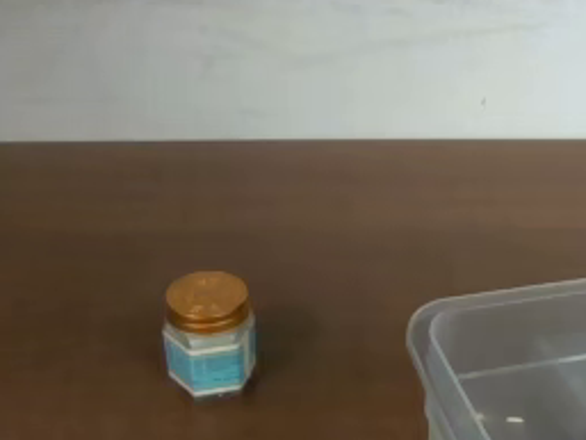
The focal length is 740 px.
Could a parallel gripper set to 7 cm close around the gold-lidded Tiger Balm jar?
Yes.
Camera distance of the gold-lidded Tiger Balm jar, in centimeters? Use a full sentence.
The gold-lidded Tiger Balm jar is at a depth of 34.0 cm.
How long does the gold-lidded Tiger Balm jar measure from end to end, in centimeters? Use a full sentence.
The maximum extent of the gold-lidded Tiger Balm jar is roughly 5.9 cm.
